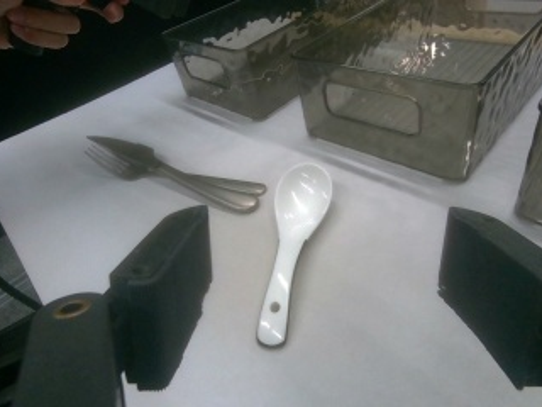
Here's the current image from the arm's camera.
Query: Depth reading at point 156,112?
A: 85.9cm B: 45.4cm
Result: B
Query: Farther one, point 129,138 or the white ceramic spoon at pixel 293,229?
A: point 129,138 B: the white ceramic spoon at pixel 293,229
Result: A
Query: distance camera point 14,163
A: 79.1cm B: 145.1cm C: 43.2cm D: 266.1cm
Result: C
